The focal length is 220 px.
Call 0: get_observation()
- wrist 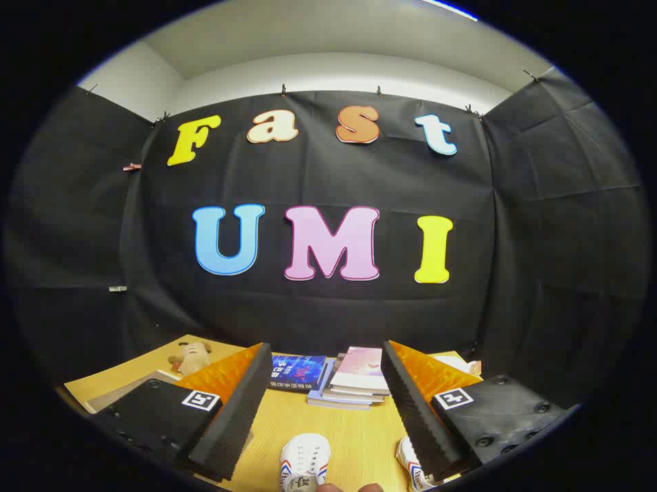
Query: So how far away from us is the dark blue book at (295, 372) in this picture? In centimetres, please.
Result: 52.8 cm.
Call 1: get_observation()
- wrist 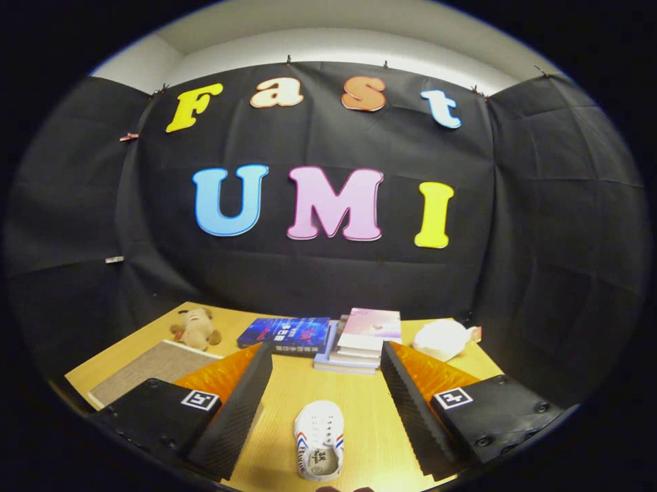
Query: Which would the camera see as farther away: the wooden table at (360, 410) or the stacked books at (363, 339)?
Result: The stacked books.
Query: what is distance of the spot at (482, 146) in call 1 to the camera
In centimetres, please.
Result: 81.7 cm.
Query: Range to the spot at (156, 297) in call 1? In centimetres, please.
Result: 89.7 cm.
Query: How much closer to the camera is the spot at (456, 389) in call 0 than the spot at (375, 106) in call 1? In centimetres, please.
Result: 73.6 cm.
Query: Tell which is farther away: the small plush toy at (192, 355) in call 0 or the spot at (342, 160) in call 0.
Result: The spot at (342, 160) in call 0.
